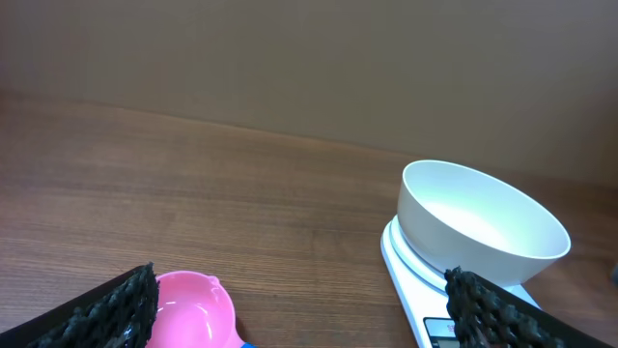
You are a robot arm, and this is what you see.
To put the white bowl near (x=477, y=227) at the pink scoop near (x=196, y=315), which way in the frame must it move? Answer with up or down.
down
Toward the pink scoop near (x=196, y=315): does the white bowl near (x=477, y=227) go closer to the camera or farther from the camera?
closer
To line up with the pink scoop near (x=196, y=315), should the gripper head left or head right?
left
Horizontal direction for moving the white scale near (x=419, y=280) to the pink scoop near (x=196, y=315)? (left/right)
left
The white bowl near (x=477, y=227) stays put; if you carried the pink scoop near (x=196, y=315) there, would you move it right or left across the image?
right
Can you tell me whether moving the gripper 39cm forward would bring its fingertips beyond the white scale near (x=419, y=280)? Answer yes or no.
yes
